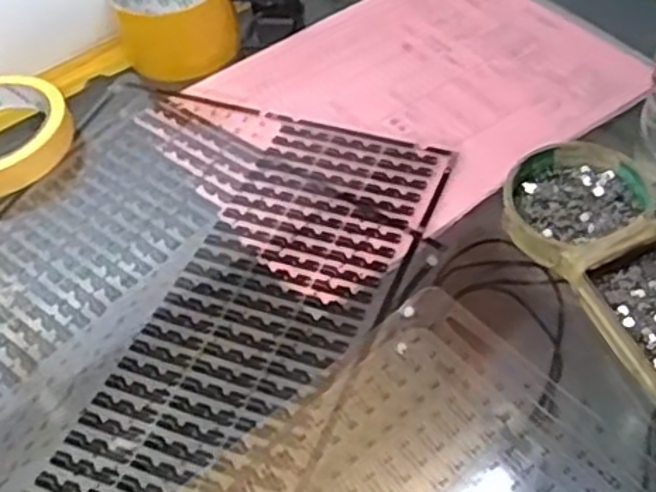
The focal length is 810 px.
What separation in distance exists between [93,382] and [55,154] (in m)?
0.168

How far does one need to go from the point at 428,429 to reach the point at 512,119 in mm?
213

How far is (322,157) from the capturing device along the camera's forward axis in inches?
19.42

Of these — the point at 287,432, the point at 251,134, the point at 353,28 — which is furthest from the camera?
the point at 353,28

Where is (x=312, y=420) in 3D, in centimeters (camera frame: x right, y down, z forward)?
(-0.6, 8.0, 38.8)

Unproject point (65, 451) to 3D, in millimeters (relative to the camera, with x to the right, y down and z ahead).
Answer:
(-116, 91, 393)

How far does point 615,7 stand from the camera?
0.566 m

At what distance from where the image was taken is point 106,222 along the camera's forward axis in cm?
48.2

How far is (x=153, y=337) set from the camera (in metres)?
0.428

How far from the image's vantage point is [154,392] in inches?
16.06

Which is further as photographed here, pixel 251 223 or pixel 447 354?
pixel 251 223

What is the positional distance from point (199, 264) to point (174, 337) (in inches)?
1.81

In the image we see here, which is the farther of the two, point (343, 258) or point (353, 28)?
point (353, 28)

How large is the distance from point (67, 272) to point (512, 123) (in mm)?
271

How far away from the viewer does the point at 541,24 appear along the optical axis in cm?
55.8

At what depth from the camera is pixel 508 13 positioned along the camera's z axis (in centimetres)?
57.4

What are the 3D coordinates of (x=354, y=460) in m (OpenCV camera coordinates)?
(0.013, 0.096, 0.375)

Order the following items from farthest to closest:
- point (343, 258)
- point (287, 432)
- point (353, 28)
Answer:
1. point (353, 28)
2. point (343, 258)
3. point (287, 432)

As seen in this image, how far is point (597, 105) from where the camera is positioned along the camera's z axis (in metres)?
0.497

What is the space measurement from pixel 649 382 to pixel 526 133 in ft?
0.582

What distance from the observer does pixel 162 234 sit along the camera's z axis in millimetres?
472

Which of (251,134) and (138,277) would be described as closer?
(138,277)

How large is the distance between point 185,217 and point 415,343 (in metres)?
0.157
